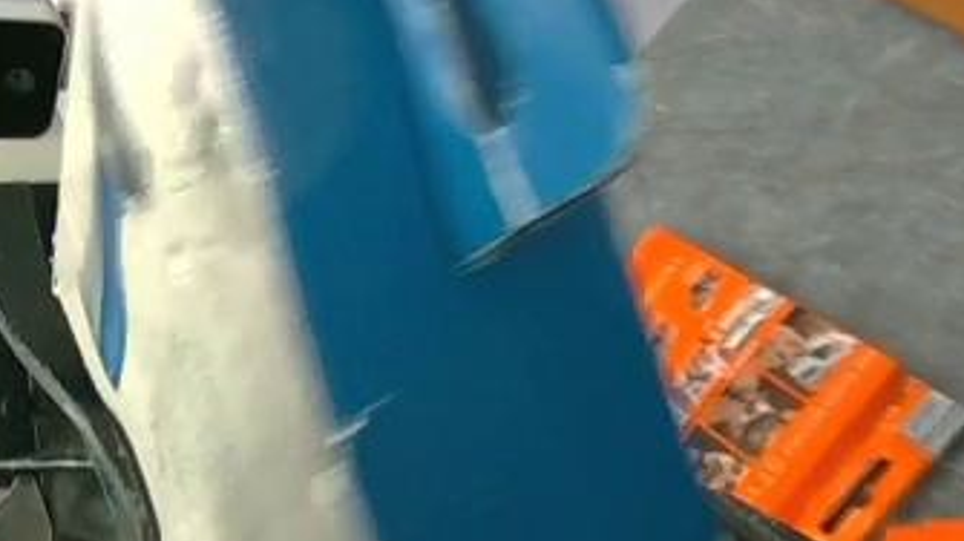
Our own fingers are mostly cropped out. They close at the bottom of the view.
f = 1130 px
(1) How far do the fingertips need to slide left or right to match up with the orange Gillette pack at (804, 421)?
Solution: 0.169 meters right
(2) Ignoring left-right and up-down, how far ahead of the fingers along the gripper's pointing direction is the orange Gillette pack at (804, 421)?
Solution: 0.181 meters
